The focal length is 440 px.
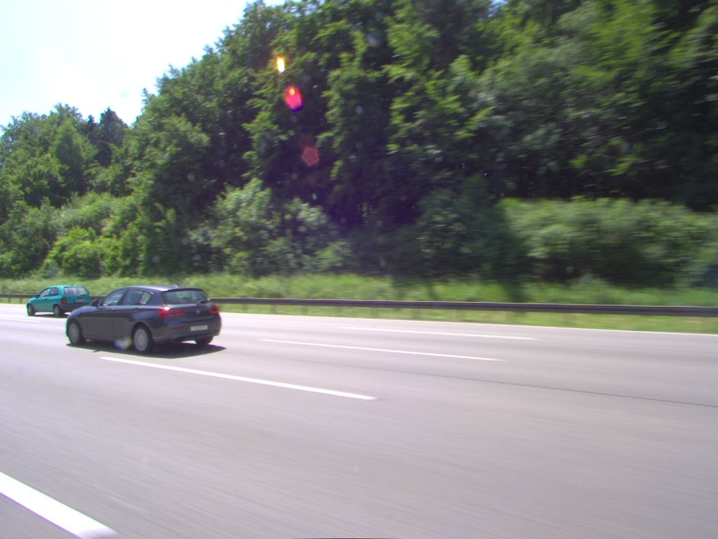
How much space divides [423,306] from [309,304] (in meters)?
5.94

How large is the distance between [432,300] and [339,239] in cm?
882

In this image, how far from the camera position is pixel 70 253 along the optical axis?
141ft

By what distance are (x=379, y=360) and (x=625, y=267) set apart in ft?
53.8

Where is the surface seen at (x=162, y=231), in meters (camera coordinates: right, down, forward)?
(-16.03, -2.97, 35.44)

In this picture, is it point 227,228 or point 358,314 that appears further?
point 227,228

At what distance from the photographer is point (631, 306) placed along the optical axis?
695 inches

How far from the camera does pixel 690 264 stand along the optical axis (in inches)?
737

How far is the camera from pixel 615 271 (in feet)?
65.4

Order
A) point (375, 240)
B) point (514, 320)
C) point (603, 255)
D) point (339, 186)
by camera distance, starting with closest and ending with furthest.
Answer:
point (514, 320), point (603, 255), point (375, 240), point (339, 186)

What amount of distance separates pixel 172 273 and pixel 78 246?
14.9m

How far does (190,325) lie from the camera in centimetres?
848

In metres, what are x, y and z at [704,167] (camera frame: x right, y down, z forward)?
(17.94, -5.09, 23.61)

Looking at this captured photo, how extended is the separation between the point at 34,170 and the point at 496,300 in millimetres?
70190

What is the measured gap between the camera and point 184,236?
119 ft

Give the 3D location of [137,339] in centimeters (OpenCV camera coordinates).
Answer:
(-475, 144, 928)

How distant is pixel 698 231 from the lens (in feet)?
61.9

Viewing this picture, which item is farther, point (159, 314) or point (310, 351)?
point (310, 351)

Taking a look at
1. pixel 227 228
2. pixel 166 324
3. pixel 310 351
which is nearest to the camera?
pixel 166 324

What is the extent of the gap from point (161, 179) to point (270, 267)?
1633cm

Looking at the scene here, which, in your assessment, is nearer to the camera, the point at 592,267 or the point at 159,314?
the point at 159,314

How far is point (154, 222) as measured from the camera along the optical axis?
43.1 metres

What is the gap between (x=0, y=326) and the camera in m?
14.8
